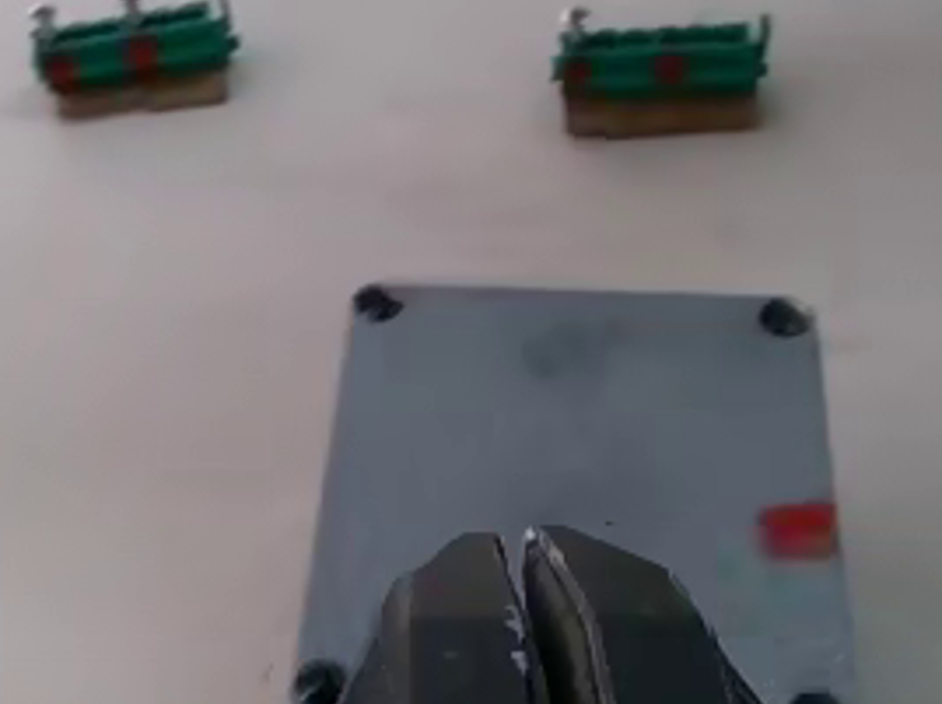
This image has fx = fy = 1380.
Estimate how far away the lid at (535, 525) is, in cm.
18.8
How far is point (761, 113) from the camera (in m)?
0.312
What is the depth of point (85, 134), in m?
0.327
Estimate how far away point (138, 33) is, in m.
0.324
